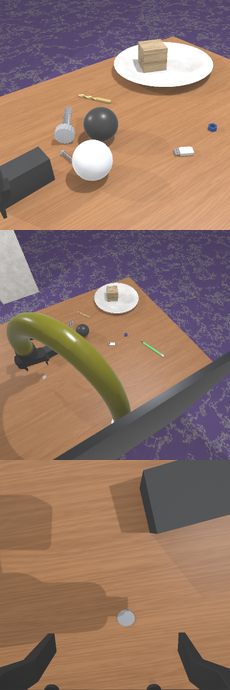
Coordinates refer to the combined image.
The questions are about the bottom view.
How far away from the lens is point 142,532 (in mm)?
169

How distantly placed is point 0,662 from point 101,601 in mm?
137

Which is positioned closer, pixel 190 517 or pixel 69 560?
pixel 190 517

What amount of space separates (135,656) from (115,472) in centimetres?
18.4

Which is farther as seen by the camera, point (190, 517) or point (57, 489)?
point (57, 489)

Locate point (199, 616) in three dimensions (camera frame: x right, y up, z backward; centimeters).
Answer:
(8.7, -4.2, -18.3)

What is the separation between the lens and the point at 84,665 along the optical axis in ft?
0.683

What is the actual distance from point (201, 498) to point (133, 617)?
12.4 centimetres

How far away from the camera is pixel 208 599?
7.01 inches

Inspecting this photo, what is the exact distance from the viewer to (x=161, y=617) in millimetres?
187

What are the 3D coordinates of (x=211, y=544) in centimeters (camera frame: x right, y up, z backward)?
(9.0, 2.8, -16.6)

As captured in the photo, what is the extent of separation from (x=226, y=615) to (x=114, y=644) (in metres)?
0.120

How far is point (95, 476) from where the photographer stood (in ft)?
0.529

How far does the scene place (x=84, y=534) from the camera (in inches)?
6.84

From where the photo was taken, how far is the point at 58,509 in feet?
0.560

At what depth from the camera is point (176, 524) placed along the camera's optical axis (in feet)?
0.385
